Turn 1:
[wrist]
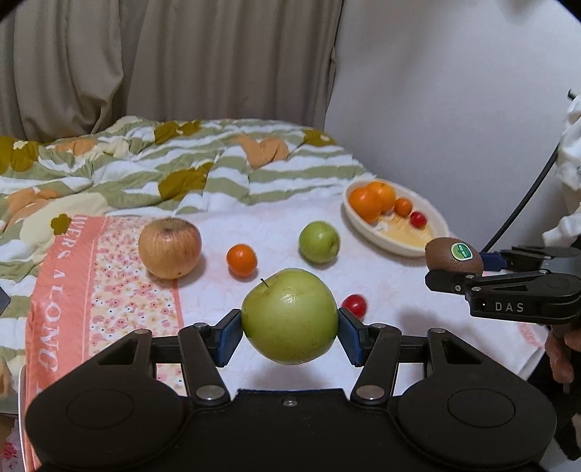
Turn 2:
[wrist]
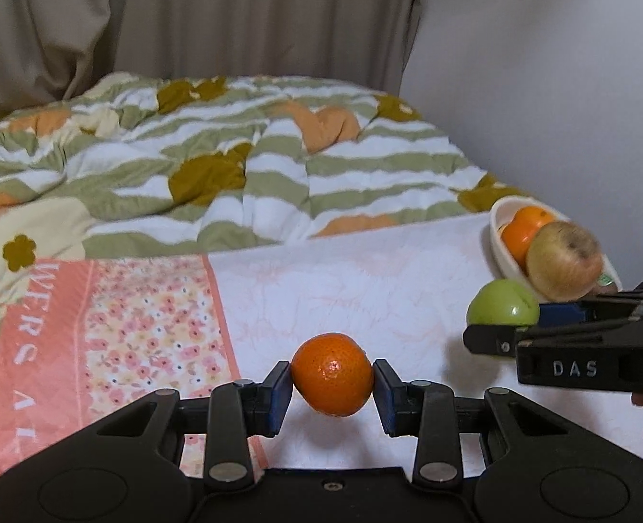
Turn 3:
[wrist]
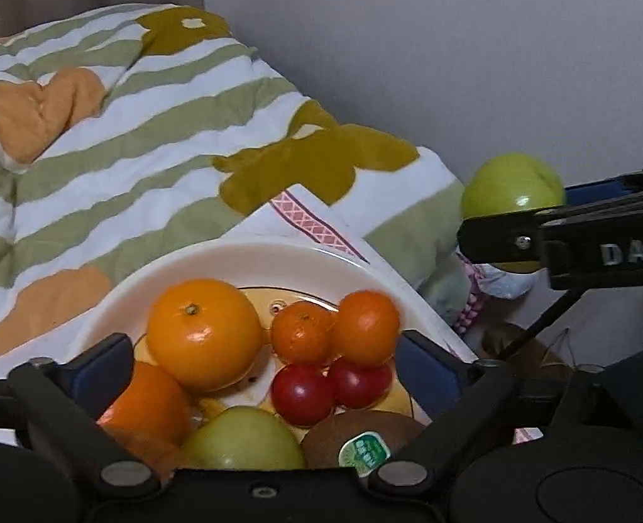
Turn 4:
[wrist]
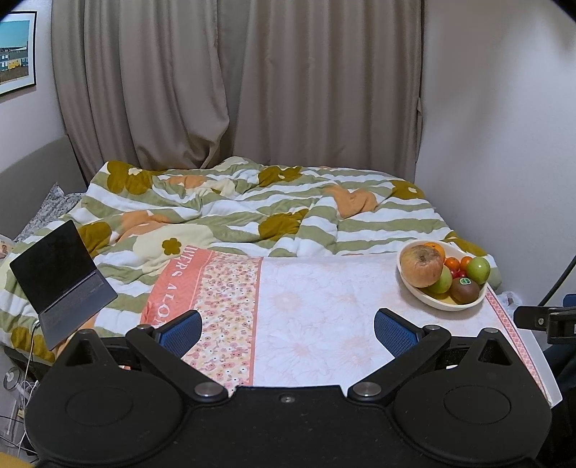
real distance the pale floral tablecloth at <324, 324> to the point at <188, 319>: 0.310 m.
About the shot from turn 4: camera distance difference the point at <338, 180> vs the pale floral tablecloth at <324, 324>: 0.882 m.
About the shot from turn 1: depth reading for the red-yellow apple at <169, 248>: 0.255 m.
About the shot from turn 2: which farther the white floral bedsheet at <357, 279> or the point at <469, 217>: The point at <469, 217>.
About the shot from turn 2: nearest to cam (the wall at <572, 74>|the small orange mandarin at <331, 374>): The small orange mandarin.
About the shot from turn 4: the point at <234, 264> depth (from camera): 0.520 m.
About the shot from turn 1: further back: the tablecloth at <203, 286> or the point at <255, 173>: The point at <255, 173>.
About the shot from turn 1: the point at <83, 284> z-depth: 0.253 m.
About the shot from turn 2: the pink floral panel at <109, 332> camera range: 0.223 m.
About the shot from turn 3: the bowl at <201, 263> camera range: 0.265 m.
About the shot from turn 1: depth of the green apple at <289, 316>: 0.123 m.
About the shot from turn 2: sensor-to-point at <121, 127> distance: 0.762 m.
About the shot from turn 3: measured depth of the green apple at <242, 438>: 0.180 m.
